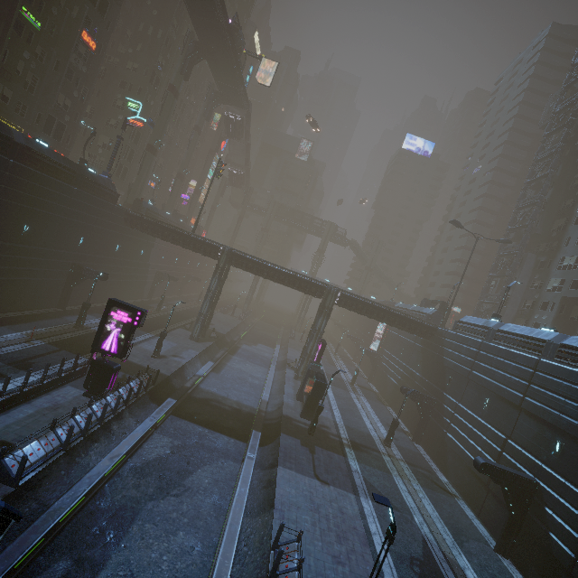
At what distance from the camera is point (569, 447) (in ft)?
53.5

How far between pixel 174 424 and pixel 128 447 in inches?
185

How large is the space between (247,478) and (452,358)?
23144 millimetres

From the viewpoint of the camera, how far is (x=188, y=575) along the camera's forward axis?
36.3 feet

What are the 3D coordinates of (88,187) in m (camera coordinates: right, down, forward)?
(-19.54, -9.93, 28.23)

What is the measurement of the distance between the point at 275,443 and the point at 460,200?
75986mm

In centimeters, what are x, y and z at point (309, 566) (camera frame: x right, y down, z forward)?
(85, 1155, 1202)

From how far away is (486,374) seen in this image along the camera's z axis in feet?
78.7

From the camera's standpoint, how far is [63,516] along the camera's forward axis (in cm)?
1084

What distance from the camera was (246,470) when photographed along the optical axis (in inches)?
660

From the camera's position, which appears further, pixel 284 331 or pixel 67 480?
pixel 284 331

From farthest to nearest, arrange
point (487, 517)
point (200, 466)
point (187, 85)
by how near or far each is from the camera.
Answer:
1. point (187, 85)
2. point (487, 517)
3. point (200, 466)

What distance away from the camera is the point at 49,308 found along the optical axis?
28469 mm

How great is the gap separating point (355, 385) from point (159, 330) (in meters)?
27.9

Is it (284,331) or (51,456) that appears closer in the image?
(51,456)

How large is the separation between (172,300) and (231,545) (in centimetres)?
4605

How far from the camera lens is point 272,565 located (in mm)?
11445

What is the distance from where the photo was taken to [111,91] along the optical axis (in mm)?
43500

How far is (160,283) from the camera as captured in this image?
47188 mm

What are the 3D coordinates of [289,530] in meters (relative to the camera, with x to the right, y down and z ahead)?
(0.02, 11.21, 13.41)

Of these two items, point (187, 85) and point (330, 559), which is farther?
point (187, 85)

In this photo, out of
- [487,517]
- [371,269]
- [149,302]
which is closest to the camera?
[487,517]

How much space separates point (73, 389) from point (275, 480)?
43.6ft
